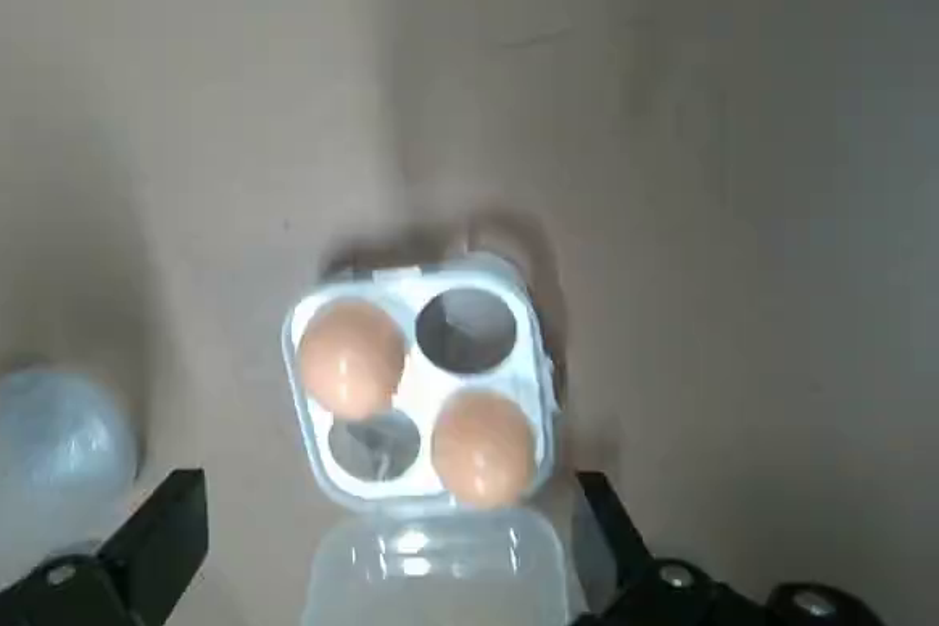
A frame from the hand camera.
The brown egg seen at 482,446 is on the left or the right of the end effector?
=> Right.
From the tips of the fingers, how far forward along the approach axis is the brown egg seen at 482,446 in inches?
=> 3.2 inches.
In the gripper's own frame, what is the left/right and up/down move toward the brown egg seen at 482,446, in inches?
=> 1.1 inches right, 0.9 inches down.
